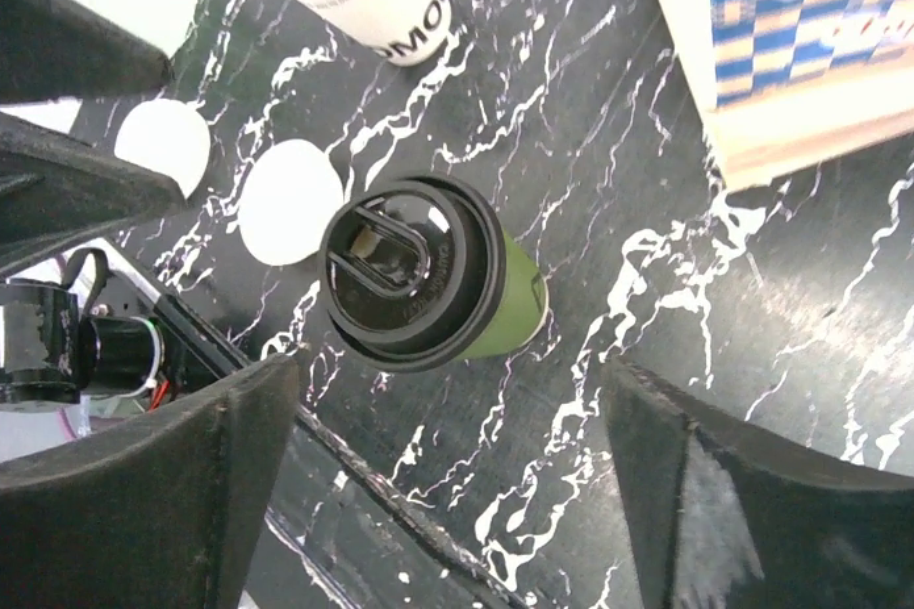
**Robot, how far forward along the gripper's axis is the lid at pixel 407,246 from your fingertips?
A) 5.5 cm
B) 2.2 cm
C) 3.5 cm
D) 8.7 cm**
D

**Robot, how far forward along the gripper's axis is the cup at pixel 434,292 from your fingertips?
A) 4.3 cm
B) 6.9 cm**
B

**How far to the left or right of where the gripper is pointing is the lid at pixel 407,246?**
left by 2.0 cm

